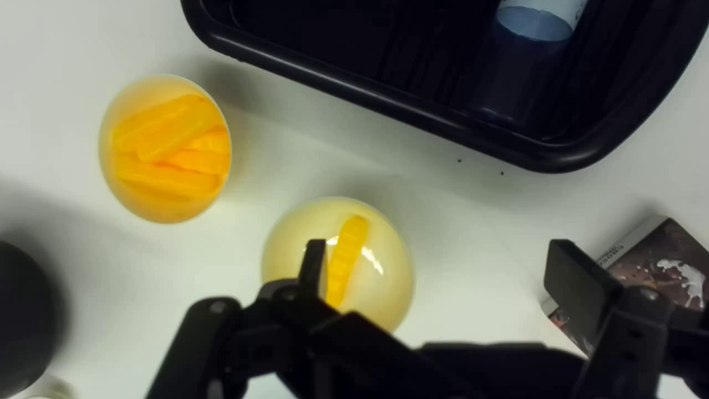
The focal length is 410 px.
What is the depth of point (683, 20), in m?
0.17
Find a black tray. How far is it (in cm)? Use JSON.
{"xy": [354, 91], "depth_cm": 20.3}
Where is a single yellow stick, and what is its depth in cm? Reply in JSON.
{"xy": [349, 244], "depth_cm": 21.8}
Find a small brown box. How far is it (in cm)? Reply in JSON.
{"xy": [670, 266], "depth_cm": 20.2}
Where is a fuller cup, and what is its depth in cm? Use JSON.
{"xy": [144, 100], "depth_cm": 23.4}
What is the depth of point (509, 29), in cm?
18.8
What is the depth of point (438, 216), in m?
0.24
